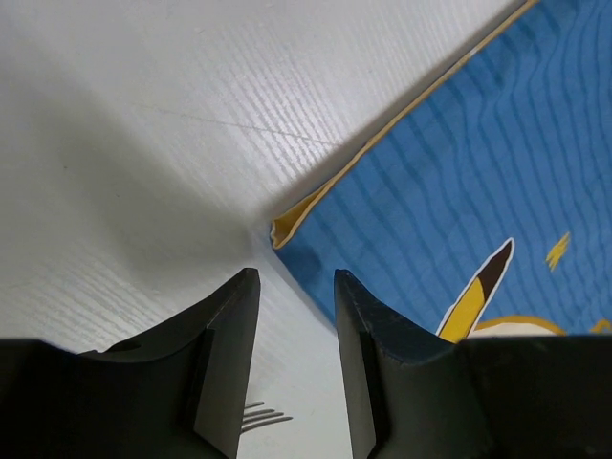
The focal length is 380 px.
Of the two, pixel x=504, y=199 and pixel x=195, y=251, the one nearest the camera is pixel x=195, y=251.
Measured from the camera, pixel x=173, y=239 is 13.7 cm away.
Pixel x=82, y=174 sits 11.7 cm from the camera.
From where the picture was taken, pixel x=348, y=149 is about 15.6 cm away.
